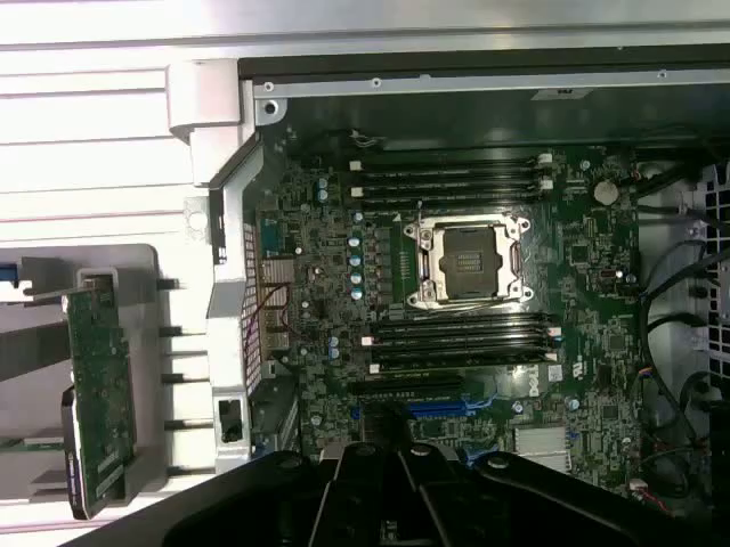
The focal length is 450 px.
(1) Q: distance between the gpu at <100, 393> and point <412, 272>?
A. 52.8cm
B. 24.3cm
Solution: B
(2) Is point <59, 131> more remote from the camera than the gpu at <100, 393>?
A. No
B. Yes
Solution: B
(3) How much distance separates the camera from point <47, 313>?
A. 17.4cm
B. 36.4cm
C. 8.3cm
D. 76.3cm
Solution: B
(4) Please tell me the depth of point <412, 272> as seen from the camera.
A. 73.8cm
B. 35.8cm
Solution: B
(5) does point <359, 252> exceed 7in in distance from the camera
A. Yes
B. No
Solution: A
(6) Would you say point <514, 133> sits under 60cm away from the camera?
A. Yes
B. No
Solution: A
